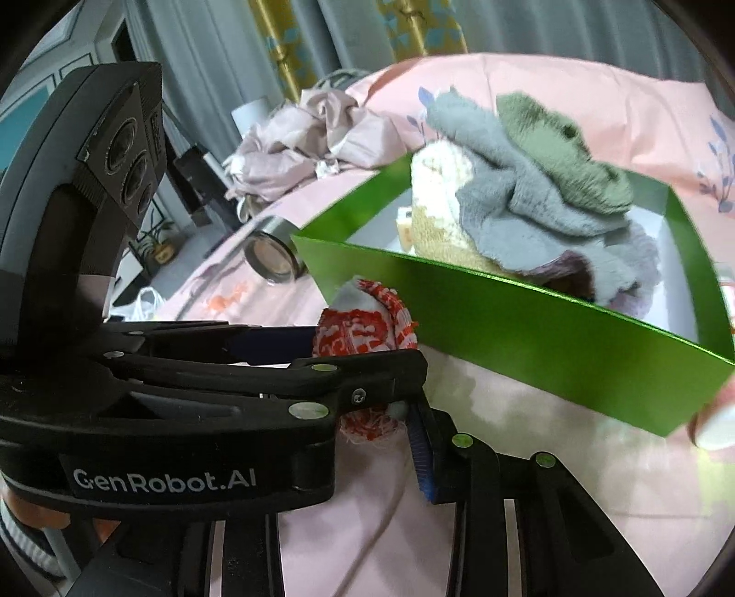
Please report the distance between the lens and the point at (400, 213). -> The point at (400, 213) sits about 0.201 metres away.
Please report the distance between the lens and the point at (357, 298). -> The point at (357, 298) sits about 0.119 metres away.
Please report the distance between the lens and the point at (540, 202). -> The point at (540, 202) sits about 0.119 metres away.
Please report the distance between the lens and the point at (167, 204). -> The point at (167, 204) sits about 1.812 metres away.
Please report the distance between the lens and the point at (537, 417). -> The point at (537, 417) sits about 0.122 metres away.
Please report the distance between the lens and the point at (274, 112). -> The point at (274, 112) sits about 0.548 metres away.
